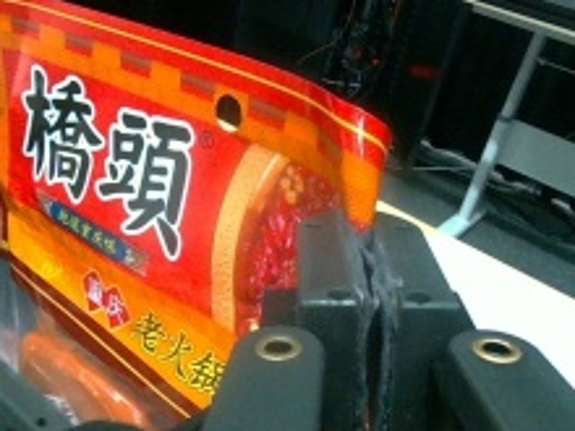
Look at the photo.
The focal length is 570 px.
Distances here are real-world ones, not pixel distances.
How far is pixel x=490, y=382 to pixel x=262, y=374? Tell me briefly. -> roughly 3 cm
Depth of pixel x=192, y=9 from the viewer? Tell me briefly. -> It's roughly 169 cm from the lens.
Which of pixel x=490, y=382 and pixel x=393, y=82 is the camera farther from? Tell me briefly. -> Pixel x=393, y=82 is further away.
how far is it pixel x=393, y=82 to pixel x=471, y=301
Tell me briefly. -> Just about 190 cm.
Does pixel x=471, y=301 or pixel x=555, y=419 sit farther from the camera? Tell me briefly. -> pixel x=471, y=301
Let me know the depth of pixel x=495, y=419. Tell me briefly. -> The depth is 6 cm.
